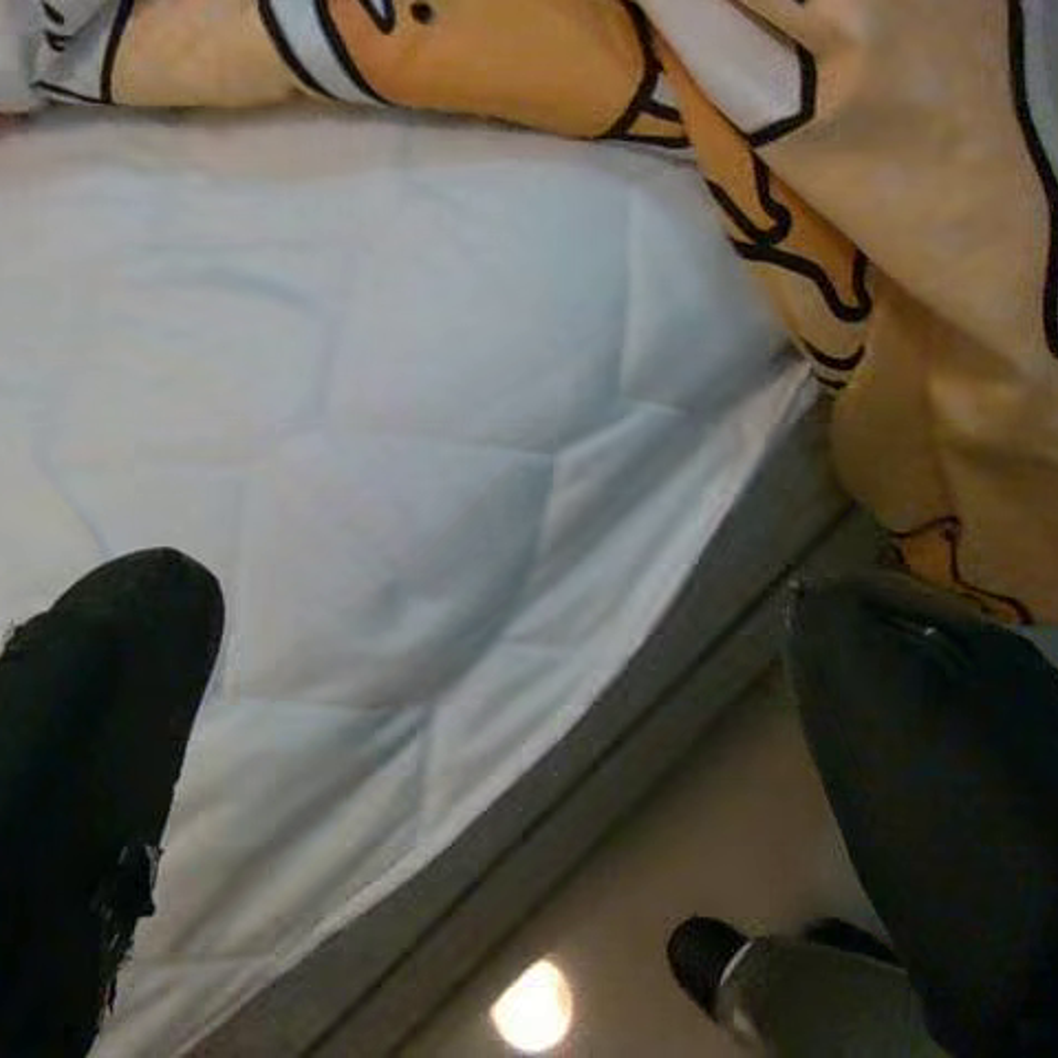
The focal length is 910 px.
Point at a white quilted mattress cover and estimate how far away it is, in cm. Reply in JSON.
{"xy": [448, 384], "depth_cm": 33.8}
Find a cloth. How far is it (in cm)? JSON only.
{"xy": [909, 159], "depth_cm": 29.2}
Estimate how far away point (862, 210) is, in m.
0.305
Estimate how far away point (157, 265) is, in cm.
38.8
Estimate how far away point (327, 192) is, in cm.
37.5
